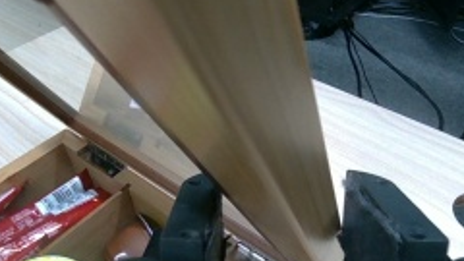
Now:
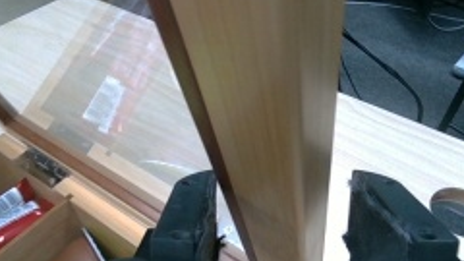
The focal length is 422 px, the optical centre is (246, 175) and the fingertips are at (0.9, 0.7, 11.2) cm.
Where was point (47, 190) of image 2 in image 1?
[106, 180]
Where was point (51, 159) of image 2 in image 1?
[107, 153]
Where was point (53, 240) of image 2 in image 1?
[111, 224]
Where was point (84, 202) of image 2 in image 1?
[140, 190]
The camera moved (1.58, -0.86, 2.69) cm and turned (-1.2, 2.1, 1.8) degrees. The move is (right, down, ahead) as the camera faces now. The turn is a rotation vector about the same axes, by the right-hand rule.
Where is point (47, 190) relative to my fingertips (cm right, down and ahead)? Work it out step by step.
Match in image 1: (106, 180)
Lens distortion: small
Corrected for the turn = (106, 180) rotated by (1.2, -2.1, -1.8) degrees = (89, 176)
Disparity in x = 89 - 47 = 42 px
Pixels from centre = 89 - 246 = -157 px
Depth = (focal length * move right - pixels from centre * move ahead) / disparity = (422 * 1.58 - (-157) * 2.69) / 42 = (666.76 - (-422.33)) / 42 = 1089.09 / 42 = 25.9 cm
Right of the camera = (x - centre x) * depth / focal length = (47 - 246) * 25.9 / 422 = -12.2 cm
Down from the camera = (y - centre y) * depth / focal length = (190 - 175) * 25.9 / 422 = 0.9 cm
From the fingertips = (right, down, depth) - fingertips = (-12.2, 0.9, 25.9) - (0.9, 0.7, 11.2) = (-13.1, 0.2, 14.7) cm
Would closing now pinch that exact spot? no
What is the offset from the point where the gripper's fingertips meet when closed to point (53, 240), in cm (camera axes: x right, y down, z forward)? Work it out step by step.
Match in image 1: (111, 224)
Lens distortion: small
Corrected for the turn = (111, 224) rotated by (1.2, -2.1, -1.8) degrees = (96, 220)
Disparity in x = 96 - 53 = 43 px
Pixels from centre = 96 - 246 = -150 px
Depth = (focal length * move right - pixels from centre * move ahead) / disparity = (422 * 1.58 - (-150) * 2.69) / 43 = (666.76 - (-403.5)) / 43 = 1070.26 / 43 = 24.9 cm
Right of the camera = (x - centre x) * depth / focal length = (53 - 246) * 24.9 / 422 = -11.4 cm
Down from the camera = (y - centre y) * depth / focal length = (240 - 175) * 24.9 / 422 = 3.8 cm
From the fingertips = (right, down, depth) - fingertips = (-11.4, 3.8, 24.9) - (0.9, 0.7, 11.2) = (-12.3, 3.1, 13.7) cm
Would closing now pinch that exact spot? no
